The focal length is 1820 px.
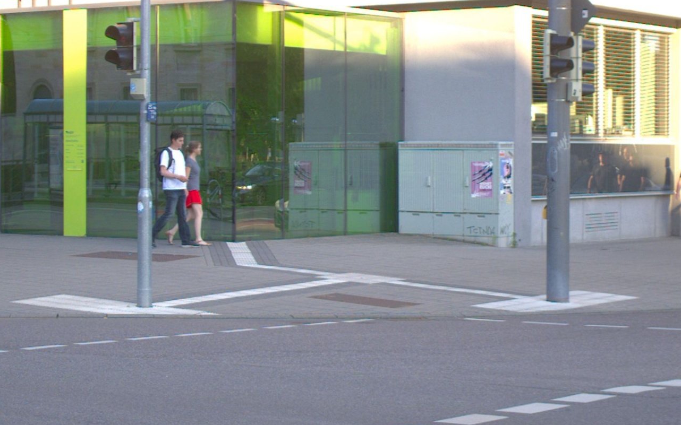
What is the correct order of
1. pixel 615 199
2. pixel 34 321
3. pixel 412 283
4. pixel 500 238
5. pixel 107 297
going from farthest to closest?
pixel 615 199, pixel 500 238, pixel 412 283, pixel 107 297, pixel 34 321

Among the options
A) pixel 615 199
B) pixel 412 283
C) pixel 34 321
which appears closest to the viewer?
pixel 34 321

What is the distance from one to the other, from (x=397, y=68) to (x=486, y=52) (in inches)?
76.2

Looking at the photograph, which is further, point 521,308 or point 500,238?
point 500,238

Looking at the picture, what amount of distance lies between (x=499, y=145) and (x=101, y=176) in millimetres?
6655

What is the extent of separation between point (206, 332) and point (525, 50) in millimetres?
14665

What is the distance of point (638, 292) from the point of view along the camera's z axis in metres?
23.2

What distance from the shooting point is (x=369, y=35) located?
3280 centimetres

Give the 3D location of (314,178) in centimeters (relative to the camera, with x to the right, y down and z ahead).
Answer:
(-47, -61, 3273)

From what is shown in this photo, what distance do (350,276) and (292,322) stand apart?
4628mm

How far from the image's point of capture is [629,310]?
70.2 ft

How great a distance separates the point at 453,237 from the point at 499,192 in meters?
1.09

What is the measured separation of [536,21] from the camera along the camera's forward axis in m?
30.9

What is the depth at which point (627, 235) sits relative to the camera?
3418cm

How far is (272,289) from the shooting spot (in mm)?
21771

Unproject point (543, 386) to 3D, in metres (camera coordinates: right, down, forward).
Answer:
(1.42, 1.20, 12.73)

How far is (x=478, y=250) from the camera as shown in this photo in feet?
92.0

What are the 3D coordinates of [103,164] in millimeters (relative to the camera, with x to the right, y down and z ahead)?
(-3911, -782, 29950)

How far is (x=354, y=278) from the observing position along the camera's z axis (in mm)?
23182

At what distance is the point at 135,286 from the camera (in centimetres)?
2178

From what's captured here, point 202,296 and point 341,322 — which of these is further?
point 202,296

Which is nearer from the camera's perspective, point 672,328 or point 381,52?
point 672,328

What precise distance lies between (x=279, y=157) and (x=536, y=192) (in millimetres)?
4785
